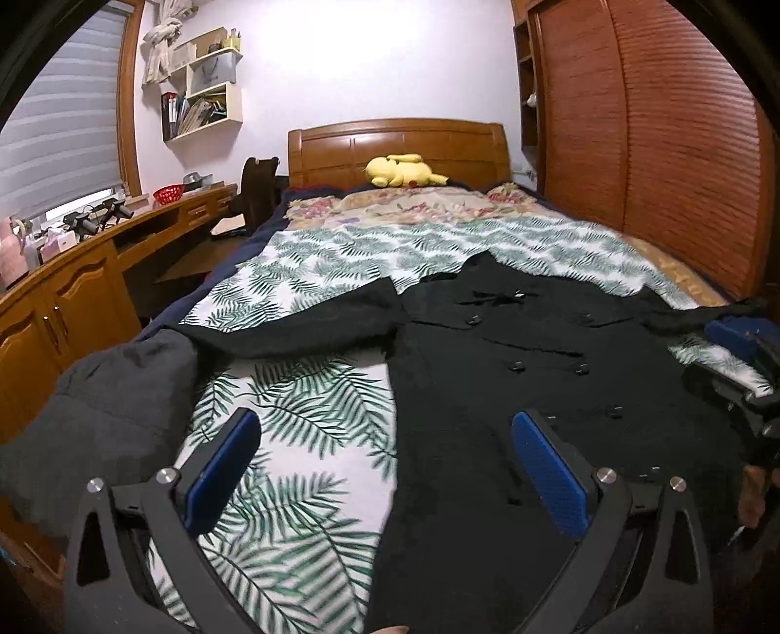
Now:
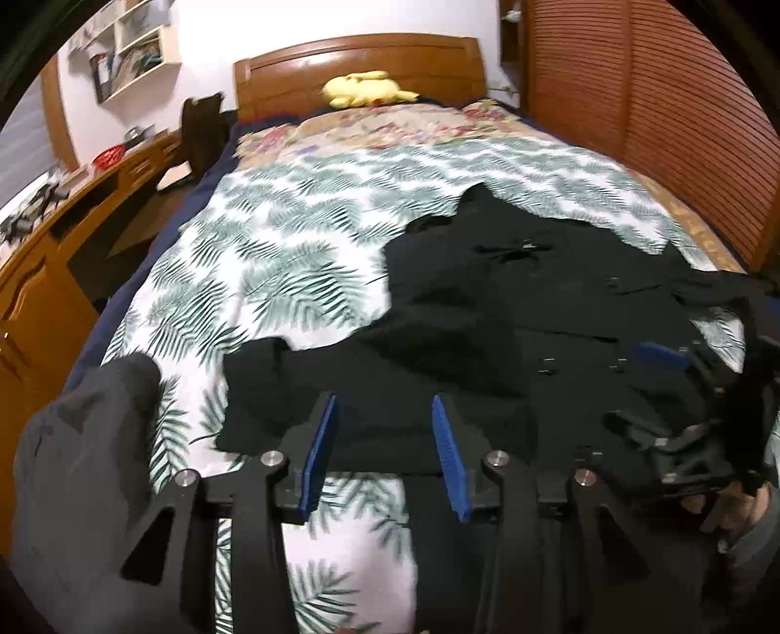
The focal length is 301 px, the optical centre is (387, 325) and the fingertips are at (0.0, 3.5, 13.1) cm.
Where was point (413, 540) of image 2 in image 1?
[397, 466]
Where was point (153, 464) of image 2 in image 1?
[199, 406]
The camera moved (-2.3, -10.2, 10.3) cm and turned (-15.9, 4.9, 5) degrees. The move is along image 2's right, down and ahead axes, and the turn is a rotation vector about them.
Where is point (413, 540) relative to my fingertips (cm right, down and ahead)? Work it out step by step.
Match in image 1: (397, 466)
Lens distortion: too large to triangulate
Depth ≈ 16.1 cm
Right of the camera ≈ 1.7 cm
Down from the camera ≈ 14.3 cm
Offset = (right, down, depth) - fingertips = (1.7, 14.3, 16.1) - (0.0, 3.5, 13.1) = (1.7, 10.8, 3.0) cm
If I closed now, would that point be between the fingertips? no
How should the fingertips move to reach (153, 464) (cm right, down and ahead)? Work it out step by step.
Match in image 1: (199, 406)
Lens distortion: too large to triangulate
Depth ≈ 20.5 cm
Right of the camera ≈ -23.1 cm
Down from the camera ≈ 13.8 cm
Offset = (right, down, depth) - fingertips = (-23.1, 13.8, 20.5) - (0.0, 3.5, 13.1) = (-23.1, 10.3, 7.4) cm
If I closed now, would that point be between the fingertips? no
